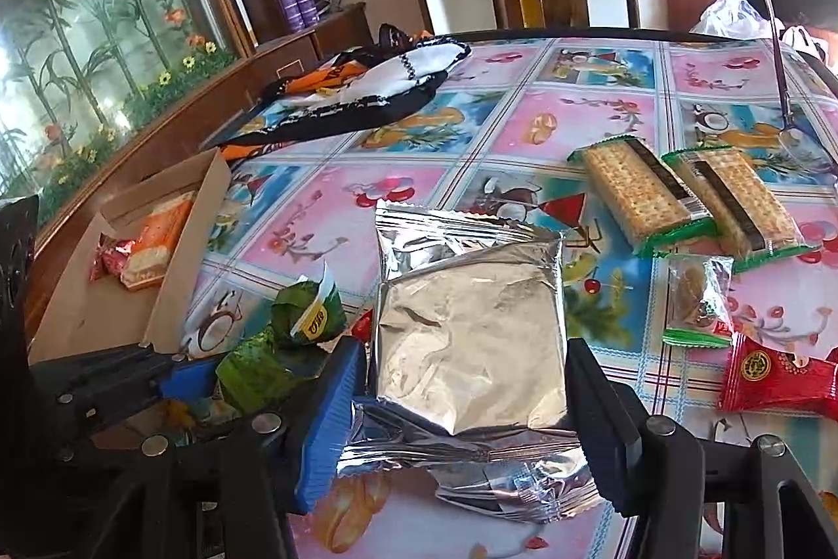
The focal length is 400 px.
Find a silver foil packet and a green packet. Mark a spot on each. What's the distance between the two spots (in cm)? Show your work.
Silver foil packet: pixel (467, 341), depth ≈ 10.7 cm
Green packet: pixel (653, 207), depth ≈ 20.1 cm
Gap across the image ≈ 11.3 cm
Depth gap = 20.1 − 10.7 = 9.4 cm
Distance = √(gap across the image² + depth gap²) = √(11.3² + 9.4²) = 14.7 cm
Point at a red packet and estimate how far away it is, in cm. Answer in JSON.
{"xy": [762, 376], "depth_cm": 12.3}
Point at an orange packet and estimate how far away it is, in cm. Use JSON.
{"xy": [150, 255], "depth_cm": 26.6}
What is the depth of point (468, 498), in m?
0.123
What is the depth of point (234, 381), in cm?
13.8
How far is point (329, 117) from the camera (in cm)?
39.8
